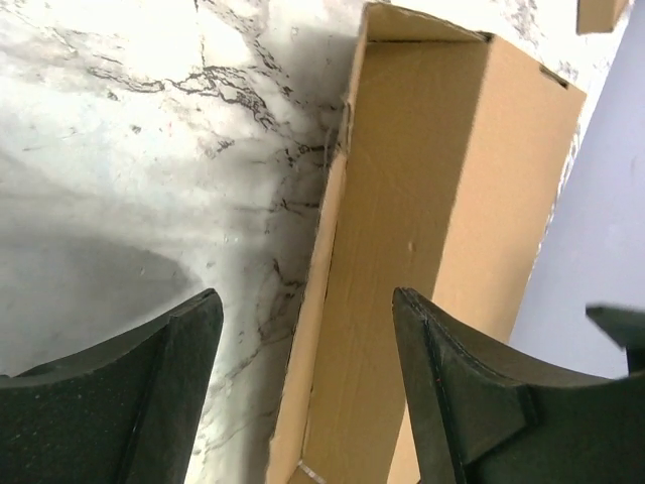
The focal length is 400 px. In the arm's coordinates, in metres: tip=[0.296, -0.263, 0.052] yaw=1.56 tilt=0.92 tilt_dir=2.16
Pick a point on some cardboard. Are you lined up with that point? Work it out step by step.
Cardboard: at (599, 15)
Going straight down, the gripper lands at: (246, 267)
Offset right in the picture ≈ 0.428 m
Offset up in the picture ≈ 0.134 m
Picture right, in the arm's axes = (cos(yaw), sin(yaw)) = (cos(1.56), sin(1.56)) = (0.011, 1.000)
Picture up, in the arm's axes = (-sin(yaw), cos(yaw)) = (-1.000, 0.011)
Move = offset right * picture right + offset up * picture up = 0.428 * (0.011, 1.000) + 0.134 * (-1.000, 0.011) = (-0.129, 0.429) m
Goal = tip + move = (0.296, -0.263) + (-0.129, 0.429) = (0.167, 0.166) m
Distance to move = sqrt((-0.129)^2 + 0.429^2) = 0.448 m
Lined up (within 0.02 m)? 0.448 >= 0.02, so no
